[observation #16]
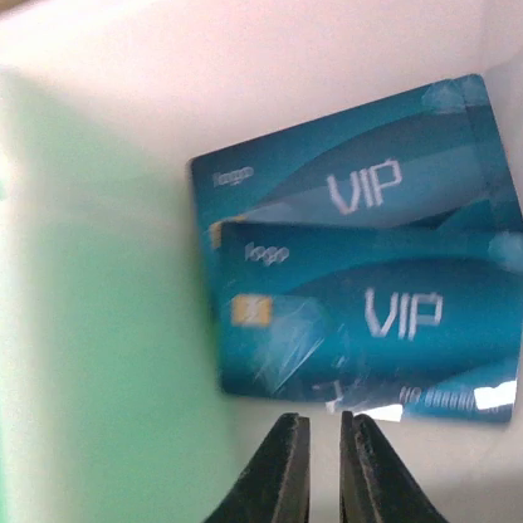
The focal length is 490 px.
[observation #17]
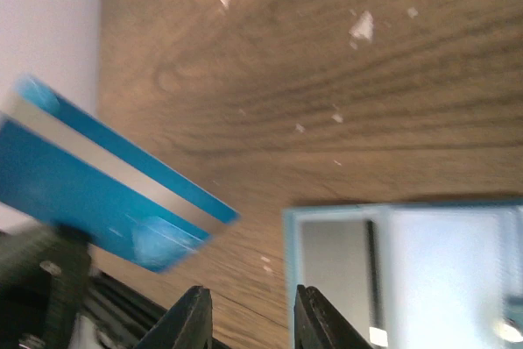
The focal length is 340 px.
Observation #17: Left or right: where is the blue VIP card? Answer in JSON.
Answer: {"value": "left"}
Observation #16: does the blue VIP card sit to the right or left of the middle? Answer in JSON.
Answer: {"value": "right"}
